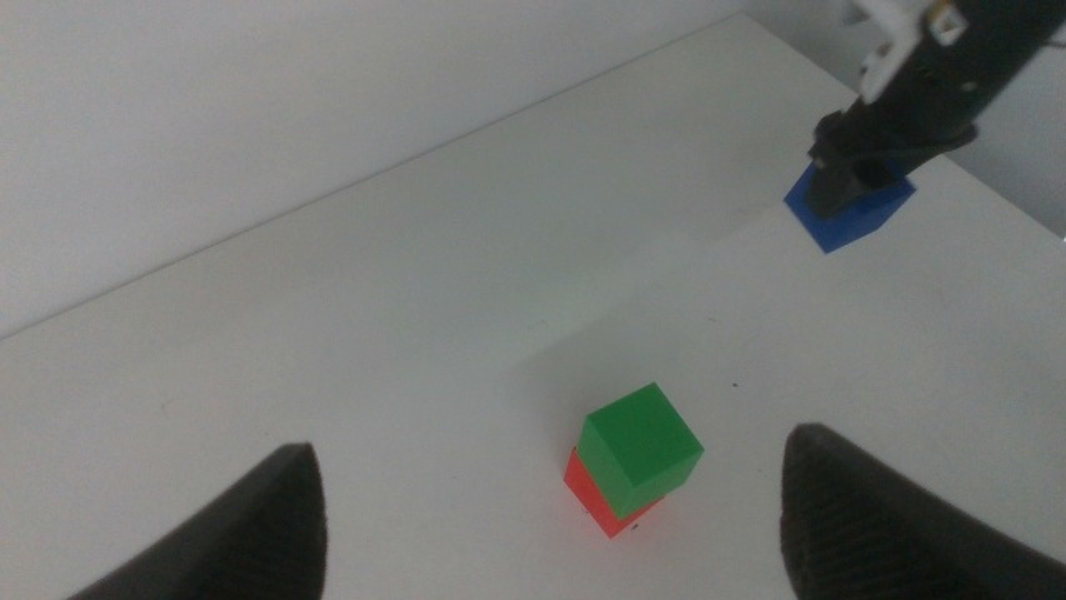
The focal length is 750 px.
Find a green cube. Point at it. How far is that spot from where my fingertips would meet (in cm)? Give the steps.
Where the fingertips would meet: at (565, 485), depth ≈ 11.9 cm
Green cube: at (638, 447), depth ≈ 42.1 cm
Ahead = object depth - fingertip depth = 42.1 - 11.9 = 30.2 cm
Right of the fingertips ≈ 5.1 cm
Down from the fingertips ≈ 5.2 cm
Straight-line distance = √(ahead² + right² + down²) = √(30.2² + 5.1² + 5.2²) = 31.1 cm
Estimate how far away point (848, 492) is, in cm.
9.6
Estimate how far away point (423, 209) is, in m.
0.67
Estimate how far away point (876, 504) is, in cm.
9.0
